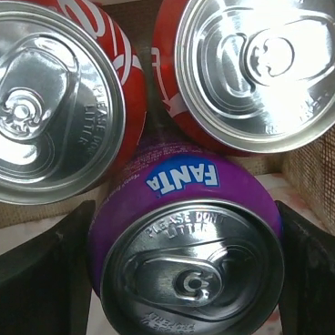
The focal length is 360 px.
**How much distance lies between the spot at <327, 187> and the purple Fanta can at <187, 247>, point to point? [cm] Use a full sentence.**
The distance from the spot at <327, 187> to the purple Fanta can at <187, 247> is 8.1 centimetres.

**For this image, determine the depth of the purple Fanta can at <187, 247>. [cm] Use a full sentence.**
The camera sees the purple Fanta can at <187, 247> at a depth of 9.9 centimetres.

**Need the farther of the spot at <201, 224> and the spot at <327, 187> from the camera. Use a full sentence.**
Between the spot at <327, 187> and the spot at <201, 224>, the one that lies farther from the camera is the spot at <327, 187>.

**How far off is the spot at <199, 65> from whoever took this picture? [cm] Use a full sentence.**
In this image, the depth of the spot at <199, 65> is roughly 9.5 centimetres.

**Please determine how far apart the spot at <301, 192> and the spot at <174, 299> are. [cm] Use a full sentence.**
The Euclidean distance from the spot at <301, 192> to the spot at <174, 299> measures 11.0 centimetres.

**Where along the depth axis is the spot at <301, 192>, counting from the camera? [cm] Use a full sentence.**
From the viewpoint of this photo, the spot at <301, 192> is 18.5 centimetres away.

**What depth would a depth sensor at the camera report for the spot at <174, 299>? [cm] Use a full sentence.**
The spot at <174, 299> sits 10.4 centimetres from the camera.

**How far off is the spot at <90, 129> from whoever took this picture? [cm] Use a full sentence.**
The depth of the spot at <90, 129> is 9.9 centimetres.

